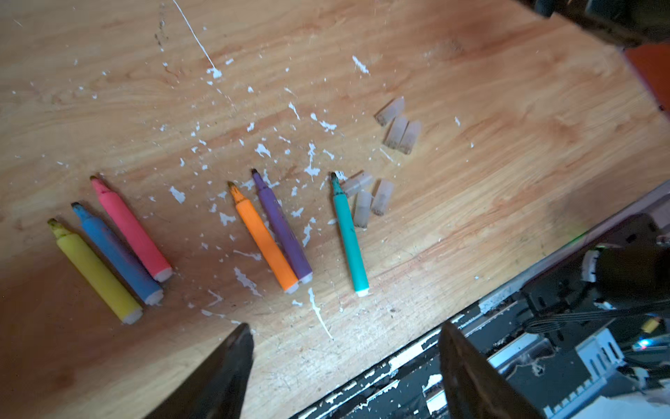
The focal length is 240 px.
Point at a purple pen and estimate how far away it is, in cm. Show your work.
Pixel: (291, 246)
Endpoints: (254, 168), (308, 282)
Span in the image = sqrt((308 - 254)**2 + (282 - 168)**2) = 126 px
Physical span ~ 12.4 cm
Depth = focal length * physical span / span in the image = 240 * 12.4 / 126 = 23.6 cm
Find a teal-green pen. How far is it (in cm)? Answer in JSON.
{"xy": [354, 259], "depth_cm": 24.0}
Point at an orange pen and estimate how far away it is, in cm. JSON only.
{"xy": [273, 255], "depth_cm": 23.0}
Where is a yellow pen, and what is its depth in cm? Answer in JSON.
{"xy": [82, 256], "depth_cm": 21.5}
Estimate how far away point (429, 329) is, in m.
0.244
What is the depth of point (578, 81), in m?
0.330
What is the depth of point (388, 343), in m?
0.237
